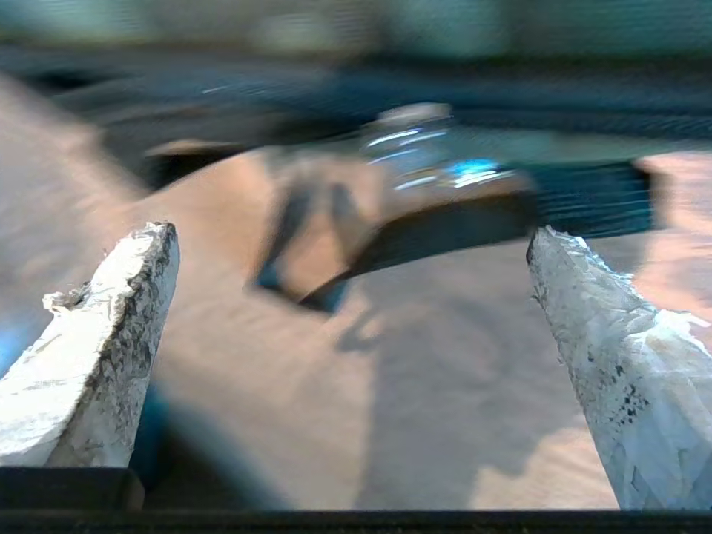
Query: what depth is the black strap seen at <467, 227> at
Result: 25.9 cm
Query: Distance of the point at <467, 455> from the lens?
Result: 32.9 cm
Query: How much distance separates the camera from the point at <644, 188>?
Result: 21.5 cm
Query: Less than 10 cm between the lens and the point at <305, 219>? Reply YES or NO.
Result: NO
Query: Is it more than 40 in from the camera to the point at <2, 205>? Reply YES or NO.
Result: NO
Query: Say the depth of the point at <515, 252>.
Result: 25.7 cm
